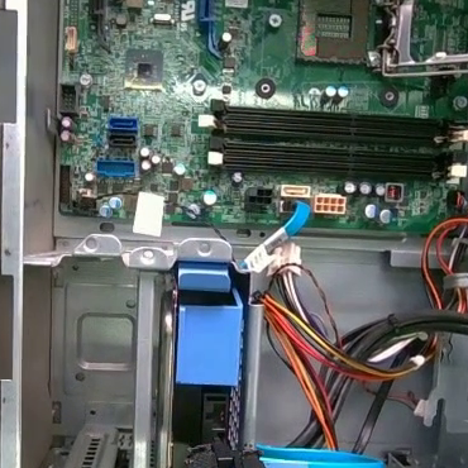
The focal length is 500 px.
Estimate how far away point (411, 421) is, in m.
0.333
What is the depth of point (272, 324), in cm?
26.8
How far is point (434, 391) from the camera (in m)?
0.272
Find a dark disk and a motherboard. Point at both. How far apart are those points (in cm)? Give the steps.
Dark disk: at (266, 87), depth ≈ 29.6 cm
Motherboard: at (229, 95), depth ≈ 29.6 cm
Difference in the image plane ≈ 2.2 cm
Depth difference = 29.6 - 29.6 = 0.0 cm
Straight-line distance = √(difference in the image plane² + depth difference²) = √(2.2² + 0.0²) = 2.2 cm
